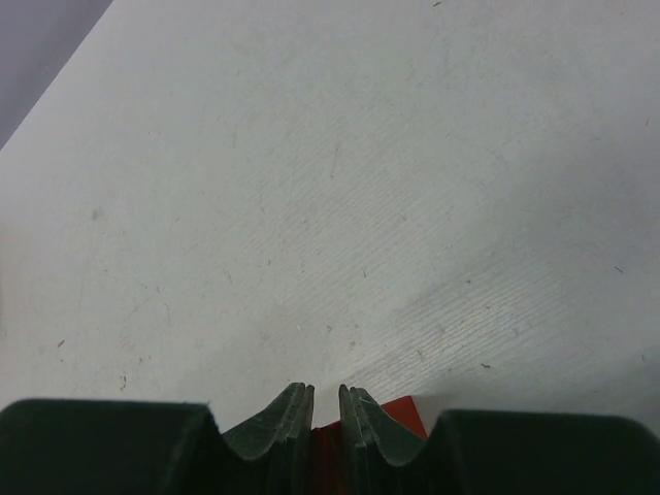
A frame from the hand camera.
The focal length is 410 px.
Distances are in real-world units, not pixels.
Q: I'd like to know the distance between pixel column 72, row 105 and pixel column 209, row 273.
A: 14.7 in
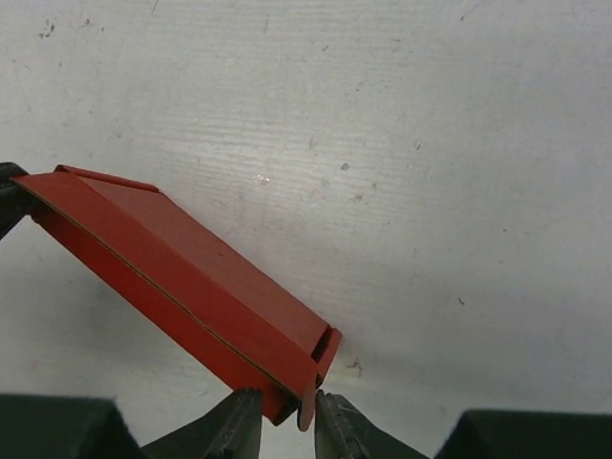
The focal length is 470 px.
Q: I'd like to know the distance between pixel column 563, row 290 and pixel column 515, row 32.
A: 4.9 in
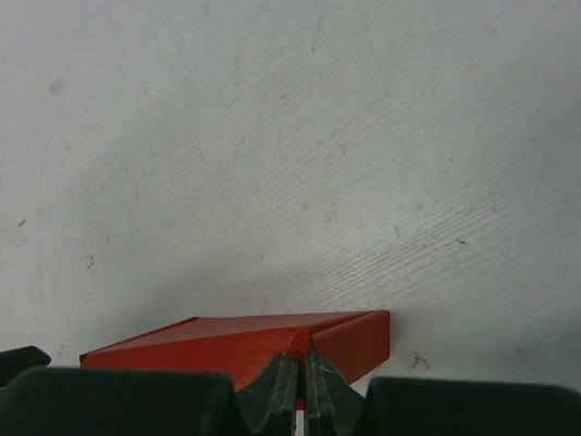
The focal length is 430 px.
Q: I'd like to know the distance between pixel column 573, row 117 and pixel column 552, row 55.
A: 1.2 in
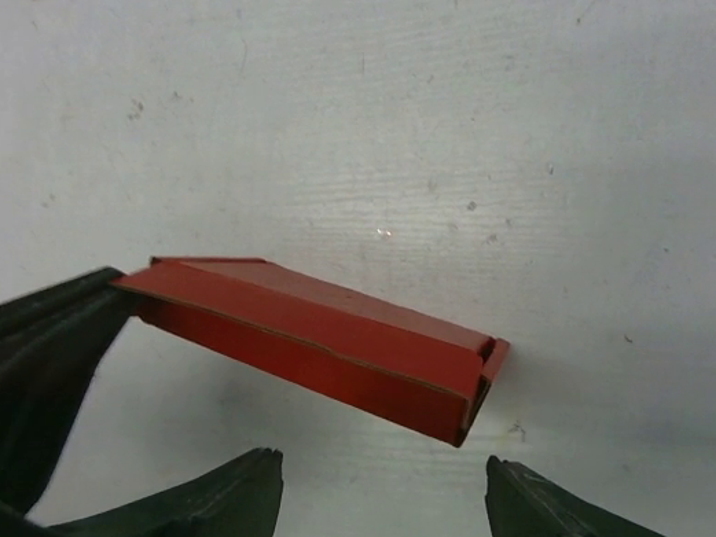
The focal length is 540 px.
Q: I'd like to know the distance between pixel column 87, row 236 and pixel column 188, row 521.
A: 10.8 in
